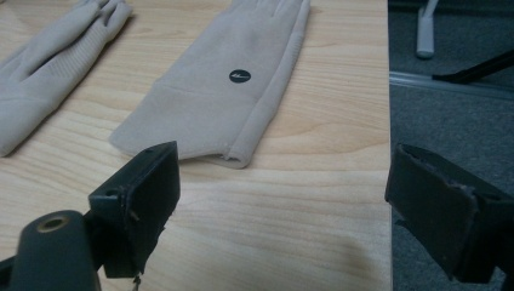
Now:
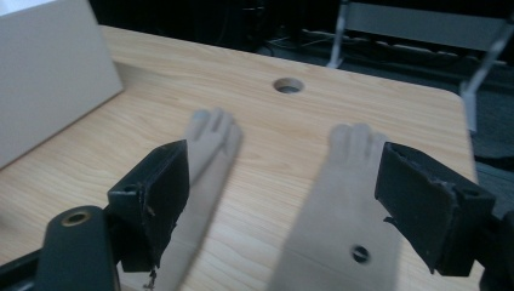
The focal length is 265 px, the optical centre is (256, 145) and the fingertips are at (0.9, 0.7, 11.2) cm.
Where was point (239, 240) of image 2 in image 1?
[110, 96]
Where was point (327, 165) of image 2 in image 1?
[219, 14]
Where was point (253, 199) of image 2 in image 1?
[135, 62]
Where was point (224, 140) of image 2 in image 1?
[103, 10]
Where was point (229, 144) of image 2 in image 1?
[113, 19]
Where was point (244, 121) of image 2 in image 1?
[140, 6]
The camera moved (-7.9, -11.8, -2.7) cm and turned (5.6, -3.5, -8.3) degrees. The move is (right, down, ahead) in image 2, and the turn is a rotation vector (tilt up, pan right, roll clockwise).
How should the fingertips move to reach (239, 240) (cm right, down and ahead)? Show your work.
Match in image 1: (110, 96)
Lens distortion: small
With the camera's turn undone = (110, 96) rotated by (-5.6, 3.5, 8.3) degrees = (139, 105)
Parallax in y = 105 − 240 = -135 px
Pixels from centre = 105 − 145 = -40 px
Depth = (focal length × move down − pixels from centre × move ahead) / parallax = (265 × (-11.8) − (-40) × (-2.7)) / (-135) = (-3127 − 108) / (-135) = -3235 / (-135) = 24.0 cm
Right of the camera = (x − centre x) × depth / focal length = (239 − 256) × 24.0 / 265 = -1.5 cm
Down from the camera = (y − centre y) × depth / focal length = (240 − 145) × 24.0 / 265 = 8.6 cm
From the fingertips = (right, down, depth) − fingertips = (-1.5, 8.6, 24.0) − (0.9, 0.7, 11.2) = (-2.4, 7.9, 12.8) cm
Is that point where the fingertips would close? no
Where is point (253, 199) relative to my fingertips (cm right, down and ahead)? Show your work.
Match in image 1: (135, 62)
Lens distortion: small
With the camera's turn undone = (135, 62) rotated by (-5.6, 3.5, 8.3) degrees = (168, 77)
Parallax in y = 77 − 199 = -122 px
Pixels from centre = 77 − 145 = -68 px
Depth = (focal length × move down − pixels from centre × move ahead) / parallax = (265 × (-11.8) − (-68) × (-2.7)) / (-122) = (-3127 − 183.6) / (-122) = -3310.6 / (-122) = 27.1 cm
Right of the camera = (x − centre x) × depth / focal length = (253 − 256) × 27.1 / 265 = -0.3 cm
Down from the camera = (y − centre y) × depth / focal length = (199 − 145) × 27.1 / 265 = 5.5 cm
From the fingertips = (right, down, depth) − fingertips = (-0.3, 5.5, 27.1) − (0.9, 0.7, 11.2) = (-1.2, 4.8, 15.9) cm
Is that point where the fingertips would close? no
